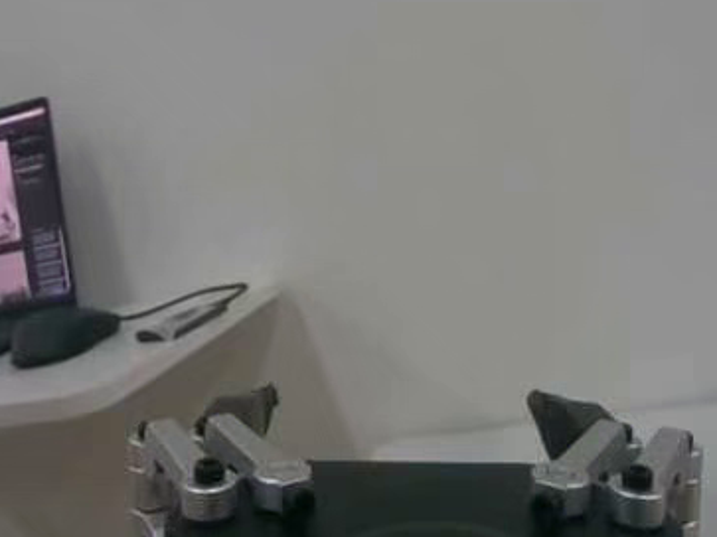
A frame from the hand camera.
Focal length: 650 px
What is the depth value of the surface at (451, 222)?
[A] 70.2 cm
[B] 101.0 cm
[A] 70.2 cm
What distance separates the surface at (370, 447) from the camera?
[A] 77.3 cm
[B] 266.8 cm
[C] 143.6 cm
[A] 77.3 cm
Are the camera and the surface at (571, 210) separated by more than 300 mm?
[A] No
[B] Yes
[B] Yes
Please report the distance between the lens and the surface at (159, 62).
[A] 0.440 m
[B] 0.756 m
[B] 0.756 m
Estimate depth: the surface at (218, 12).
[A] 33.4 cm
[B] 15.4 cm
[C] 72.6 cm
[C] 72.6 cm
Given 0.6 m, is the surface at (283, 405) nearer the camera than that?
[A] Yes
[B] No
[B] No
